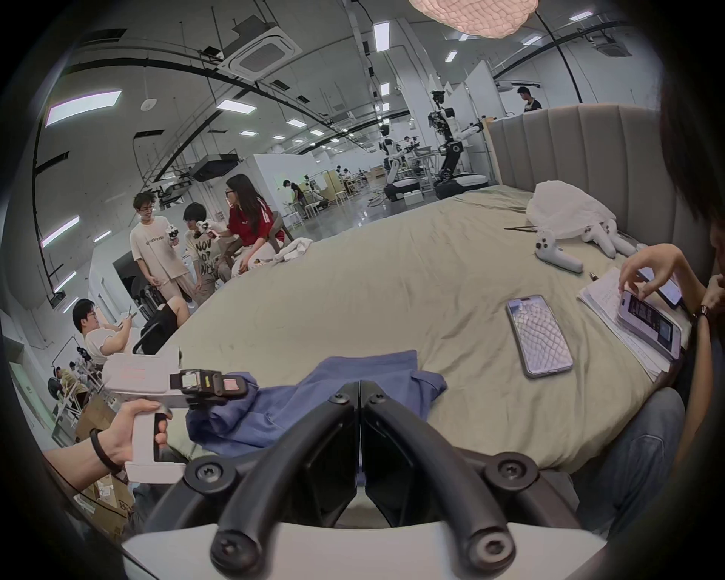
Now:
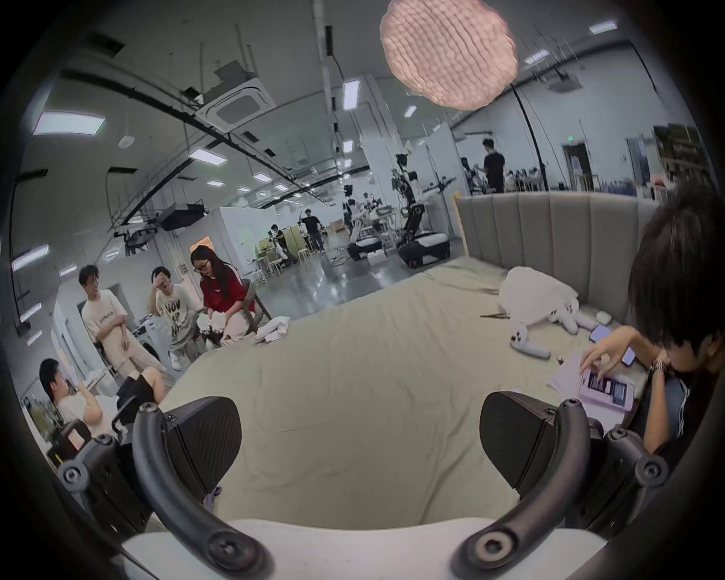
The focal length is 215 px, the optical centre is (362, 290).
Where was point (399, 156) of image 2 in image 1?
[435, 93]
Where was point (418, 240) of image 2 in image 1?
[456, 179]
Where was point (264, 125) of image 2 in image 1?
[294, 72]
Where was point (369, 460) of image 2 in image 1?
[347, 355]
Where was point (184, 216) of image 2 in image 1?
[218, 166]
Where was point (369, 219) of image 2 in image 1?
[407, 160]
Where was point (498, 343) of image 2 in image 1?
[521, 251]
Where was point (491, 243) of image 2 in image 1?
[524, 167]
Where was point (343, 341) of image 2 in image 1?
[357, 252]
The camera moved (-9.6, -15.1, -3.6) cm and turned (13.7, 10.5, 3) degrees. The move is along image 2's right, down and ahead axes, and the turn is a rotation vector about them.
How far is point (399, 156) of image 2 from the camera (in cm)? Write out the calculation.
Match in image 1: (435, 93)
Lens distortion: too large to triangulate
Depth ≈ 246.7 cm
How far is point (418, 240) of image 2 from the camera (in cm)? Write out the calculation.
Match in image 1: (456, 179)
Lens distortion: too large to triangulate
Depth ≈ 270.1 cm
